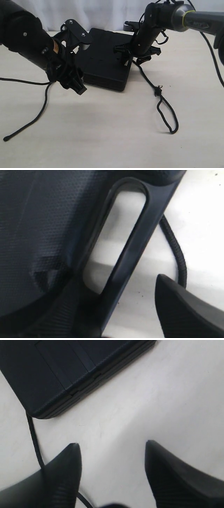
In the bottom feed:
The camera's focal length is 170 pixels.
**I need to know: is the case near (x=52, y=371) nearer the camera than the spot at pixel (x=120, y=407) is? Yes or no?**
Yes.

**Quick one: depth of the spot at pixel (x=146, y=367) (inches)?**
Roughly 10.2 inches.

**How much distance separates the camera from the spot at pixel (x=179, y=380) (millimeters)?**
Roughly 249 millimeters.

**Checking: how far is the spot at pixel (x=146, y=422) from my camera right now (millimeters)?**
Roughly 255 millimeters.

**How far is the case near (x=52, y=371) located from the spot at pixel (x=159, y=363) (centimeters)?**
Roughly 15.1 centimeters.

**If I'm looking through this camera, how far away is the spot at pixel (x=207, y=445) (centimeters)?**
Roughly 23.9 centimeters.

